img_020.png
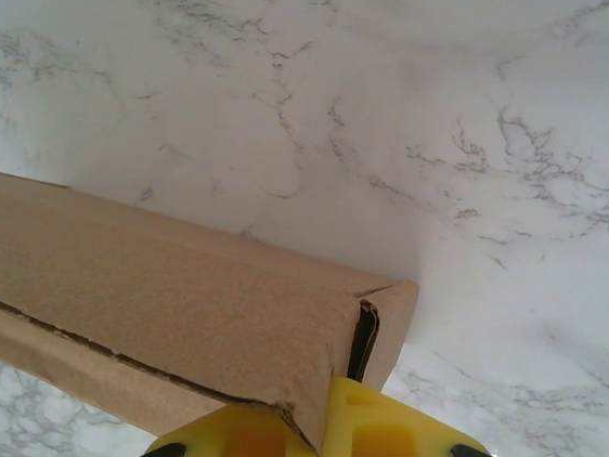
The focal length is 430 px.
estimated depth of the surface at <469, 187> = 10 inches.
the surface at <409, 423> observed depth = 3 inches.
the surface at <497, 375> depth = 10 inches.
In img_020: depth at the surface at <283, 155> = 11 inches.
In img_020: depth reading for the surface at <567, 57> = 9 inches.
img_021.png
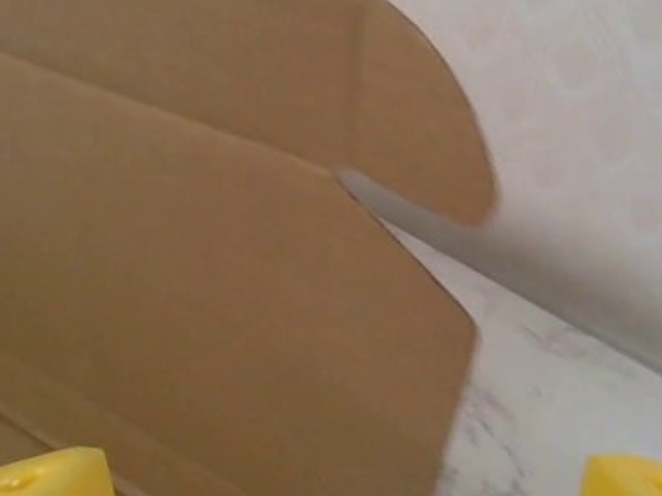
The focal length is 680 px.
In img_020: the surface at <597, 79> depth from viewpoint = 9 inches.
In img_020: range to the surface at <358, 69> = 11 inches.
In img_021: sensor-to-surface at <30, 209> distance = 10 inches.
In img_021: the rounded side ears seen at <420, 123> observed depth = 6 inches.
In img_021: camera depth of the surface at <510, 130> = 16 inches.
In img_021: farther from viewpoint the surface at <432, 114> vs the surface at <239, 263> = The surface at <239, 263>.
